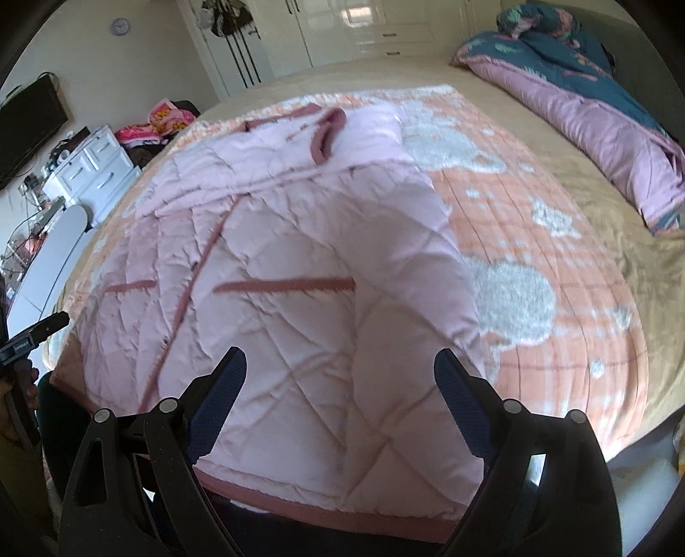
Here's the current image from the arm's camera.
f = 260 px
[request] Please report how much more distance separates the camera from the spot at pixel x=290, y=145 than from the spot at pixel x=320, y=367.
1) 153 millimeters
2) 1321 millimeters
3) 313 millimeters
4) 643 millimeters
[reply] 1
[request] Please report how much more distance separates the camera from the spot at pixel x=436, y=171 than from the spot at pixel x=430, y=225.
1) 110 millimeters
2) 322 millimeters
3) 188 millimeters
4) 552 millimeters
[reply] 1
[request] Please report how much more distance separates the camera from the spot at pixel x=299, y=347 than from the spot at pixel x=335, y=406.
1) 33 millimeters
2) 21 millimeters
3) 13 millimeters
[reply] 1
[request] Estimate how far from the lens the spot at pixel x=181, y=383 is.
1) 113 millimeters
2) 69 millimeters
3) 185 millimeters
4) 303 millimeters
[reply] 3
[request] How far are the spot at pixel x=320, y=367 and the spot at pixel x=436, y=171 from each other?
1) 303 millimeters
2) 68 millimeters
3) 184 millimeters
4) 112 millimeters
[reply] 1
